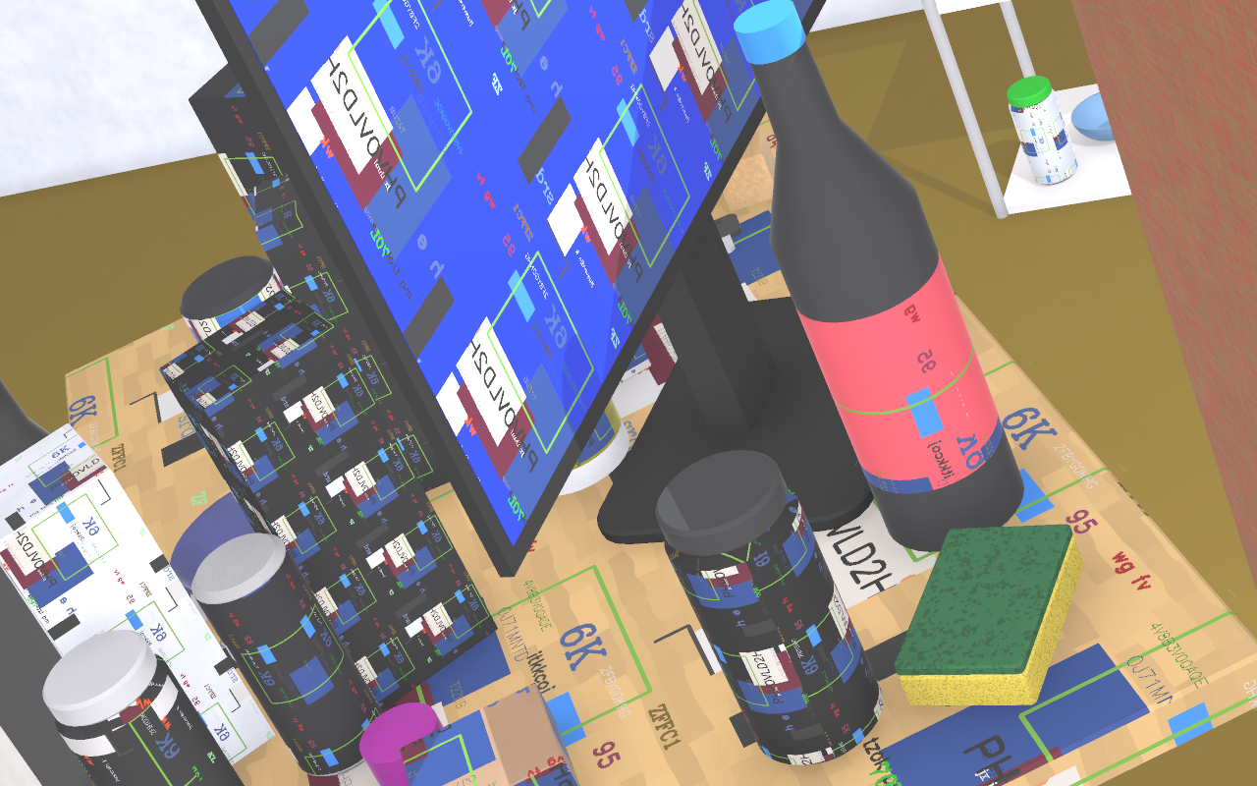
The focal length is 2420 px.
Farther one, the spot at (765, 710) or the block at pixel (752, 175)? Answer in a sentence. My answer is the block at pixel (752, 175).
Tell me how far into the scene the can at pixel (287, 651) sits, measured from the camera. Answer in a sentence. It's roughly 1.24 m from the lens.
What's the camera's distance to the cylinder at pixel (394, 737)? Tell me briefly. 1.26 m or so.
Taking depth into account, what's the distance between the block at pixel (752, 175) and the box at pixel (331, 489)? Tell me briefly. Roughly 0.47 m.
